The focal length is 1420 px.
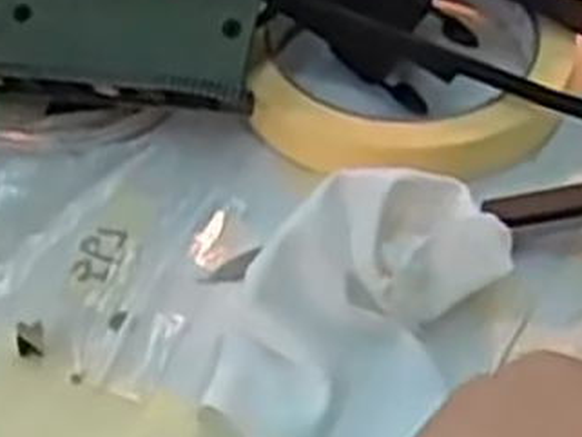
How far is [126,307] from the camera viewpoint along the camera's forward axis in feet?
1.164

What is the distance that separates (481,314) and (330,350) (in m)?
0.042

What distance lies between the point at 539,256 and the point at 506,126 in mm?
44

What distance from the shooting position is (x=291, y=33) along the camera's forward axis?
1.414 feet

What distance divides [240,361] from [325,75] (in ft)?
0.434

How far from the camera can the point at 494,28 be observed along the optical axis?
1.474 ft

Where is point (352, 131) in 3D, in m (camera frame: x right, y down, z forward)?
(0.017, -0.024, 0.389)

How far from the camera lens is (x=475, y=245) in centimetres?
34.3

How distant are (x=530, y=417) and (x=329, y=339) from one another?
157 mm

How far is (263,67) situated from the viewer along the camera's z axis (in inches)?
16.14

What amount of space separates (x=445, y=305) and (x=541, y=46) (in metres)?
0.109

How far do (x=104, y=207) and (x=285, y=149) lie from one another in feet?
0.206

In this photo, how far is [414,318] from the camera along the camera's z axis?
346 mm

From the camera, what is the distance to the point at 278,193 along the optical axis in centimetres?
39.3

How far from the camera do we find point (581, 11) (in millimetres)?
430

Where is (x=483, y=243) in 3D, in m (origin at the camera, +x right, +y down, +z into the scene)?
(0.046, 0.006, 0.344)

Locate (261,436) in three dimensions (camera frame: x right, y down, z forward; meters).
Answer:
(-0.006, 0.049, 0.316)

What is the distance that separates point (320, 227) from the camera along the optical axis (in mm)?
342
